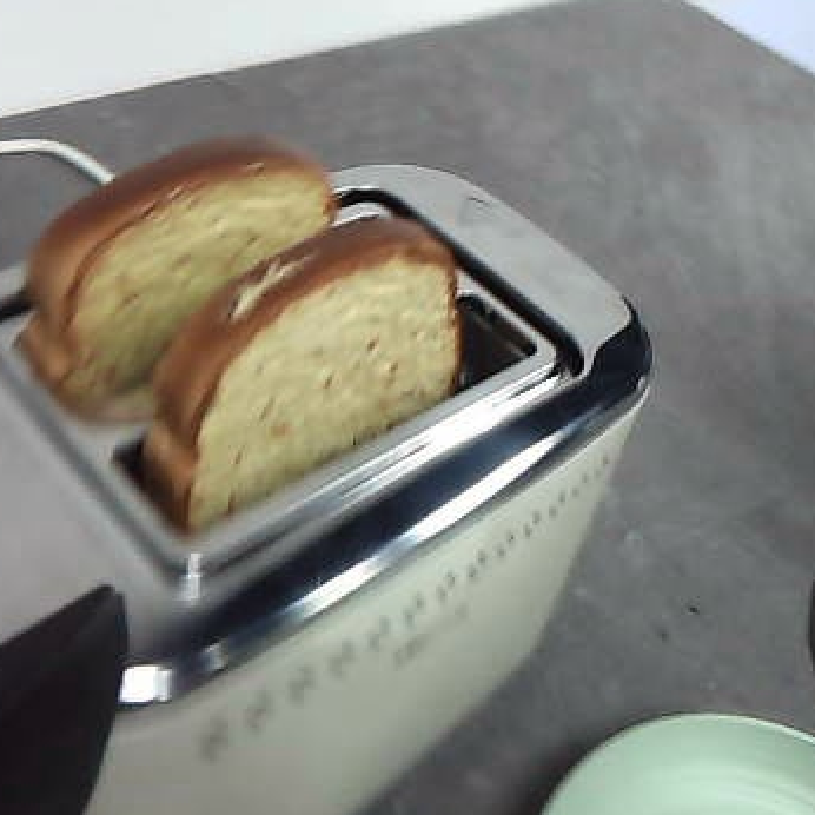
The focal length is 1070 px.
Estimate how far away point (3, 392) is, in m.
0.298
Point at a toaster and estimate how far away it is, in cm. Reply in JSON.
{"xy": [316, 634], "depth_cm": 28.1}
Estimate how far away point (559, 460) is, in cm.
33.7
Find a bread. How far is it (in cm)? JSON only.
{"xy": [330, 340], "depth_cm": 30.3}
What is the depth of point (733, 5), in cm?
133.5
